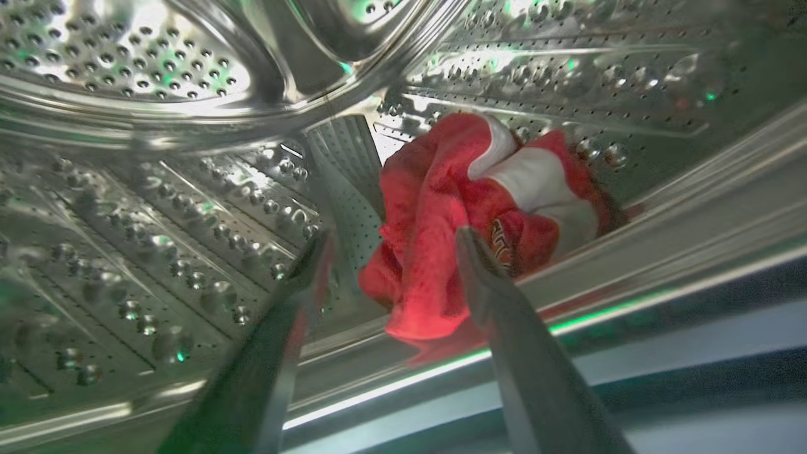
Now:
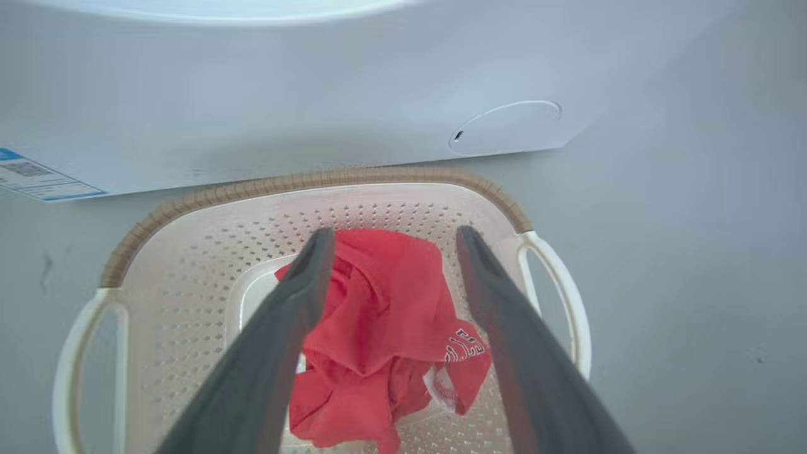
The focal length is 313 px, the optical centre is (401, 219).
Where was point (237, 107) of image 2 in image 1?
out of view
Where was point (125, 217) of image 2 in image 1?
out of view
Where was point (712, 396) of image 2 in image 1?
out of view
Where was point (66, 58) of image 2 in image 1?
out of view
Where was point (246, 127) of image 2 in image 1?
out of view
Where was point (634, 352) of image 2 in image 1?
out of view
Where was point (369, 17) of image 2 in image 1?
out of view
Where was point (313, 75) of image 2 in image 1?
out of view
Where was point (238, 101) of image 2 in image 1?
out of view
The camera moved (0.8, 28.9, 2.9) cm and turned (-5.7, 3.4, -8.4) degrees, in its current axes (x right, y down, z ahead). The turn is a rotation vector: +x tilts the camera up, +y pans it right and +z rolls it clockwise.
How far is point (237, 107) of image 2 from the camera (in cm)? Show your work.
Same point in image 1: out of view, so can't triangulate
Estimated depth ≈ 23.1 cm
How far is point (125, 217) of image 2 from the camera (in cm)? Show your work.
Same point in image 1: out of view, so can't triangulate
Estimated depth ≈ 36.6 cm
